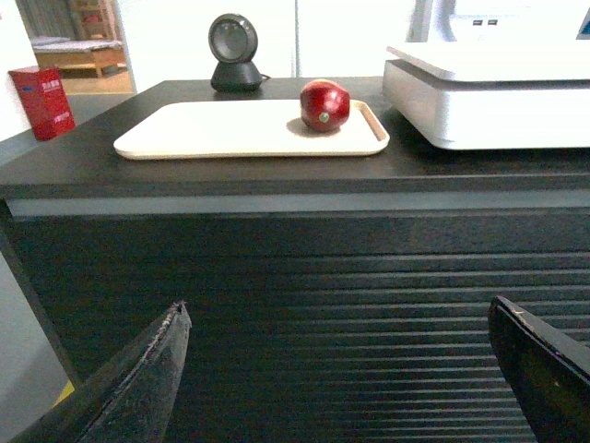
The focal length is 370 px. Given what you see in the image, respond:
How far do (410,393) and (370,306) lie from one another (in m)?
0.16

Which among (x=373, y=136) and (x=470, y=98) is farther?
(x=373, y=136)

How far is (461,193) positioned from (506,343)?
0.926 ft

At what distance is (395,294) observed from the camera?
1.311 ft

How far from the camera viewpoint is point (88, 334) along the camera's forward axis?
43.1cm

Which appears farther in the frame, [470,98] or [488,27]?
[488,27]

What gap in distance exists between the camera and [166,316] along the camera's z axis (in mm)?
90

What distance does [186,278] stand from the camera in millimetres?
390

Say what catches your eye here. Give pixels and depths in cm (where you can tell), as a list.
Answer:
- dark red mango [324, 106]: 42.5 cm
- beige tray [184, 138]

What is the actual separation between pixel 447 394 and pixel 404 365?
0.09 meters

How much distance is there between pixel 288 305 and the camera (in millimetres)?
406

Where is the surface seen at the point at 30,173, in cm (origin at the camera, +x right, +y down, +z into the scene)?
(-27.8, -5.8, 37.4)

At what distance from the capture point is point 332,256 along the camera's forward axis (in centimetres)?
37.9

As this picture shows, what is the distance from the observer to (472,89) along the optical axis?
1.086ft

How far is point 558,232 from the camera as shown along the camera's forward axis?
366 millimetres

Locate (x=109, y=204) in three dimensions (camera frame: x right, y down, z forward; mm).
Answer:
(-191, -25, 362)

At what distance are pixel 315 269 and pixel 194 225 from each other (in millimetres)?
129
